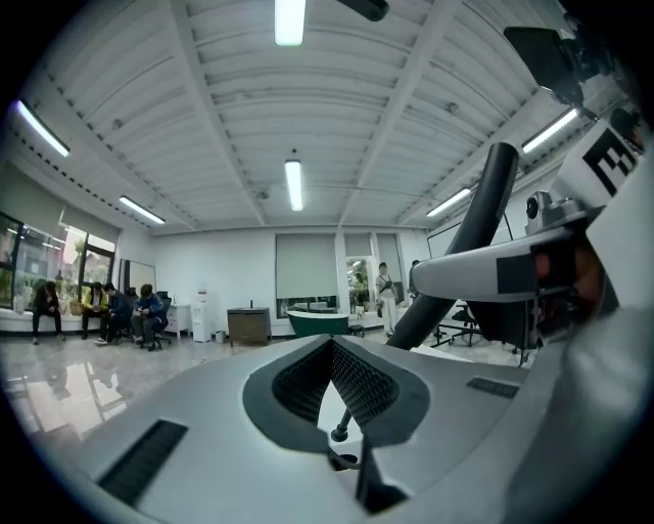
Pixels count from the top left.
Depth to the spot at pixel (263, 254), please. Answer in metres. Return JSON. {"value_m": 3.62}
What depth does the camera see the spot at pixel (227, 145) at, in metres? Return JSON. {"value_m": 1.43}
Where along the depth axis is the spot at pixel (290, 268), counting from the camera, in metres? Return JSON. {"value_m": 3.71}
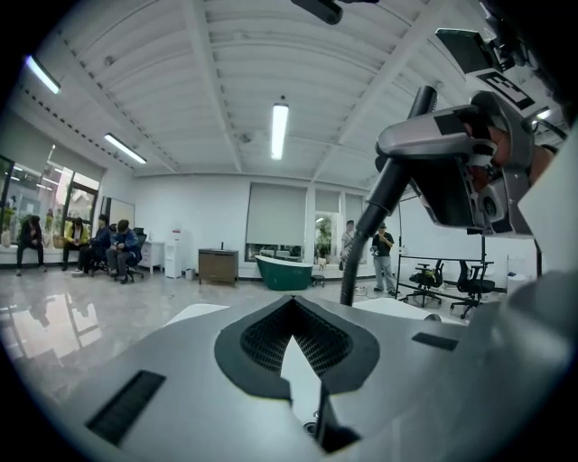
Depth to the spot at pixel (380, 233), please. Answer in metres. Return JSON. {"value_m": 2.63}
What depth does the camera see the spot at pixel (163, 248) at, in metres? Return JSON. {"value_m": 2.75}
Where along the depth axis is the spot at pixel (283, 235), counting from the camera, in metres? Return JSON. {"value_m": 3.53}
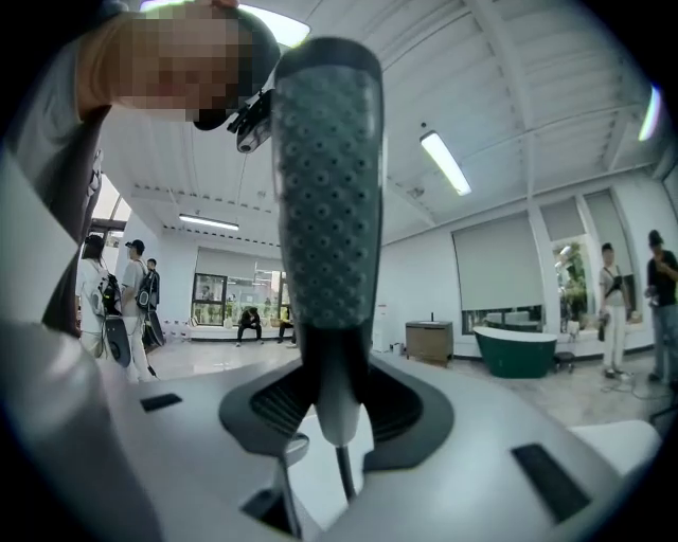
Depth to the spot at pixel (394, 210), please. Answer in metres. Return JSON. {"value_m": 2.81}
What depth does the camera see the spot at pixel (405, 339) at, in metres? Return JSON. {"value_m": 3.40}
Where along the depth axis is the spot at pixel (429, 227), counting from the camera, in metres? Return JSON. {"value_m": 3.02}
